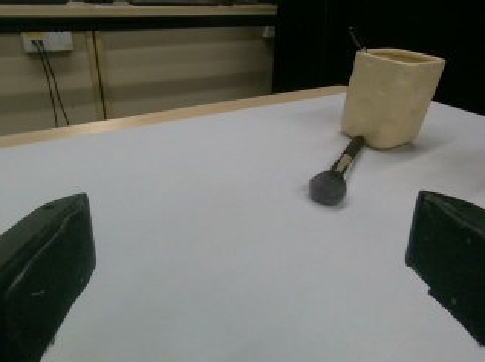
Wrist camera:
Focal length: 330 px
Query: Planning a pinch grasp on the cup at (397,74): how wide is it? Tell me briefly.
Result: For the cup at (397,74), the width is 9.8 cm.
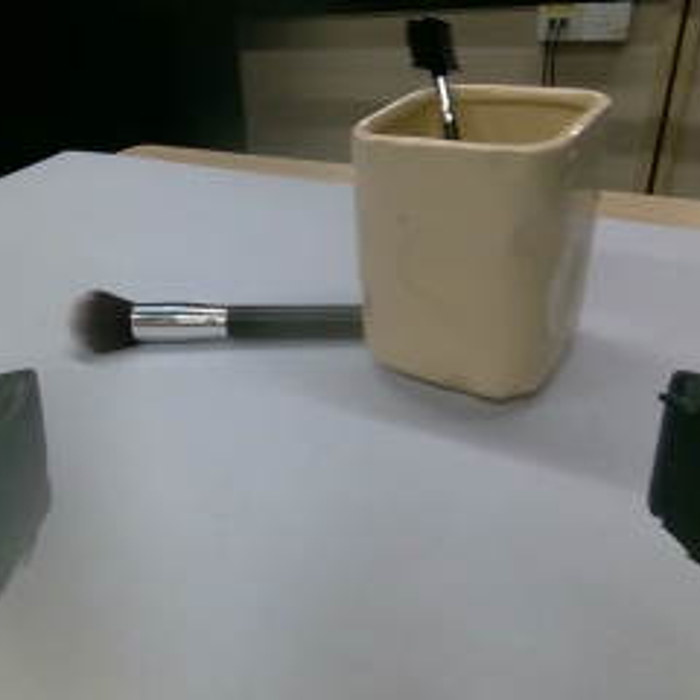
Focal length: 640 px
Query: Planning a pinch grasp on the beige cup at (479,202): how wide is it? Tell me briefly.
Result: For the beige cup at (479,202), the width is 9.3 cm.
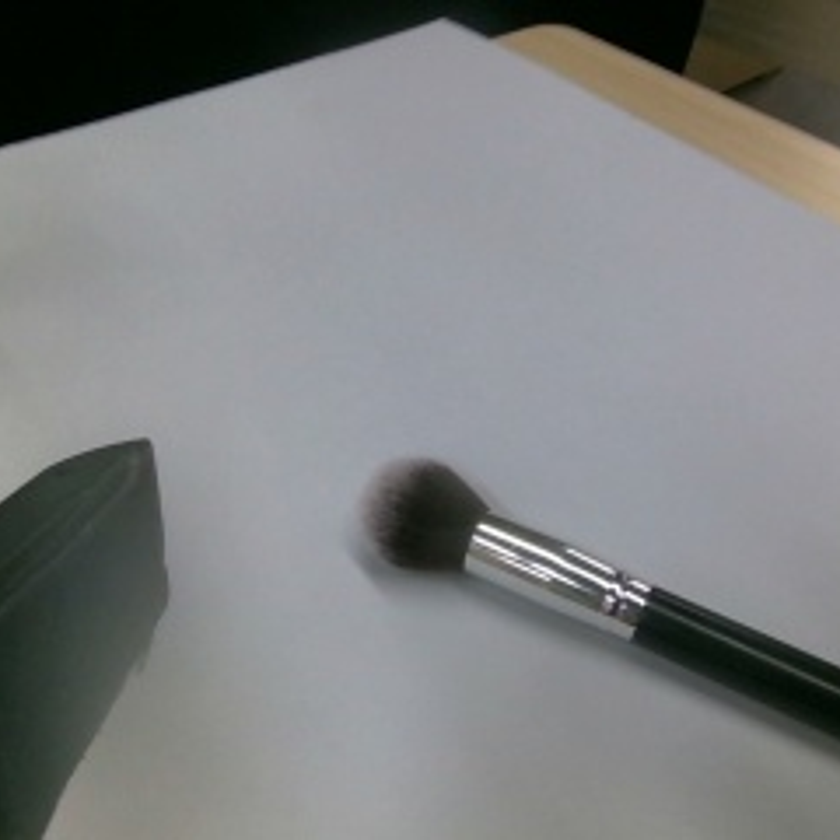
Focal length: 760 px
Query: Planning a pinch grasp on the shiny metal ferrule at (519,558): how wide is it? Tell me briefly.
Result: For the shiny metal ferrule at (519,558), the width is 1.8 cm.
